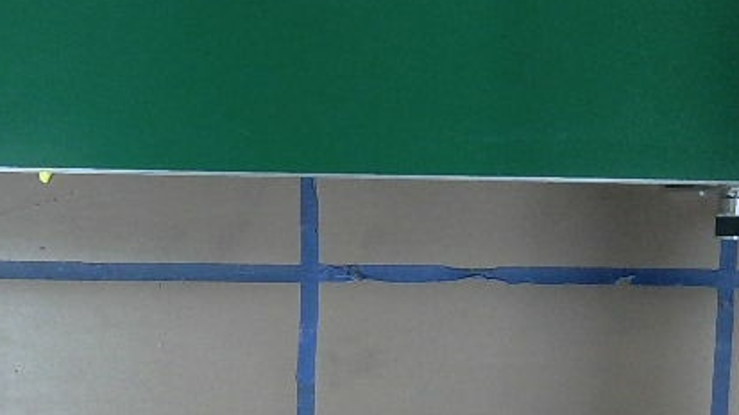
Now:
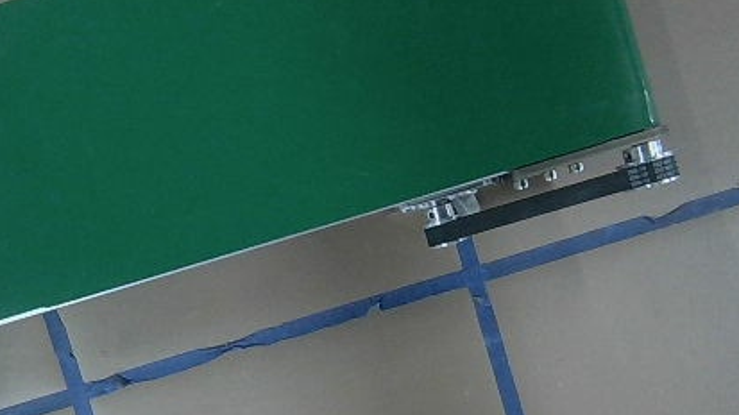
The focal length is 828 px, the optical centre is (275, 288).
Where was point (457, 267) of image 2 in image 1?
[714, 264]
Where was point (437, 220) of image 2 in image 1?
[736, 212]
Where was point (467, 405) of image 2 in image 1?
[679, 400]
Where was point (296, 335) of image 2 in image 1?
[541, 282]
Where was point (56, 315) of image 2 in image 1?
[313, 186]
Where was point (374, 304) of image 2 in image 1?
[625, 276]
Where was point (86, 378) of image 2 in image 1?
[323, 260]
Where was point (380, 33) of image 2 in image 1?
out of view
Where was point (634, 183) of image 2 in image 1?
out of view
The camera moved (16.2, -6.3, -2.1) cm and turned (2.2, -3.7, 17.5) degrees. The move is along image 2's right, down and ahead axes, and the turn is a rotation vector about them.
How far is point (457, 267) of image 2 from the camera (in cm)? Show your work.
Same point in image 1: (714, 264)
Lens distortion: small
Without the rotation = (714, 264) rotated by (-2.2, 3.7, -17.5) degrees = (758, 152)
Parallax in x = 758 - 457 = 301 px
Pixels from centre = 758 - 275 = 483 px
Depth = (focal length × move right - pixels from centre × move ahead) / parallax = (828 × 16.2 - 483 × (-2.1)) / 301 = (13413.6 - (-1014.3)) / 301 = 14427.9 / 301 = 47.9 cm
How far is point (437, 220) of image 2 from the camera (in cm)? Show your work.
Same point in image 1: (736, 212)
Lens distortion: small
Without the rotation = (736, 212) rotated by (-2.2, 3.7, -17.5) degrees = (763, 94)
Parallax in x = 763 - 437 = 326 px
Pixels from centre = 763 - 275 = 488 px
Depth = (focal length × move right - pixels from centre × move ahead) / parallax = (828 × 16.2 - 488 × (-2.1)) / 326 = (13413.6 - (-1024.8)) / 326 = 14438.4 / 326 = 44.3 cm
